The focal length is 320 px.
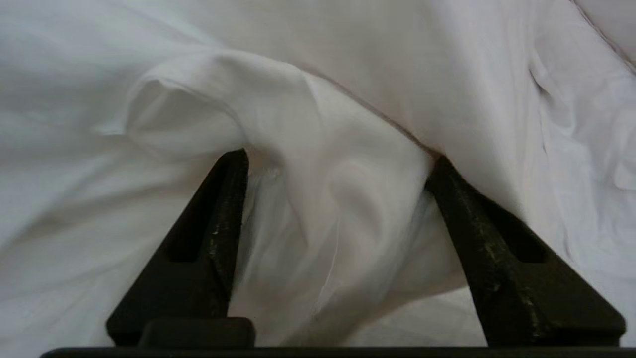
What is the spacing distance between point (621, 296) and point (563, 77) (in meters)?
0.321

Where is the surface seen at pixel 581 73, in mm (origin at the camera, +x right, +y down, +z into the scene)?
(391, -158, 469)

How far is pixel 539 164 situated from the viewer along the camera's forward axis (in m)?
0.382

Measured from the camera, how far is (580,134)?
1.380 ft

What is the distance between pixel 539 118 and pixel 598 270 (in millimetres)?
221

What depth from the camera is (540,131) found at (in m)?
0.430

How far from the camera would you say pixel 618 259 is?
1.119ft

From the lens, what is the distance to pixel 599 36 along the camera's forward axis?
0.527m

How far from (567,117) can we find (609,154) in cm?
8.6

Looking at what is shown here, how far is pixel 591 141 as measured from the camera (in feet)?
1.335

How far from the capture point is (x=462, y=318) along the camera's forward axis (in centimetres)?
27.3

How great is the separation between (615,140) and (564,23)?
297 millimetres

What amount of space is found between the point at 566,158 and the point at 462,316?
27.4 cm

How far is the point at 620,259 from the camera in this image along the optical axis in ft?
1.121

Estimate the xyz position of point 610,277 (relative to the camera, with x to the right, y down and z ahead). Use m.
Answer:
(0.307, 0.101, 0.332)

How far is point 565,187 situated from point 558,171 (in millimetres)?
22

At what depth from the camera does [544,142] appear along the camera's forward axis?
16.37 inches

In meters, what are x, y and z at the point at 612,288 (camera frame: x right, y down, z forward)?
(0.306, 0.112, 0.329)
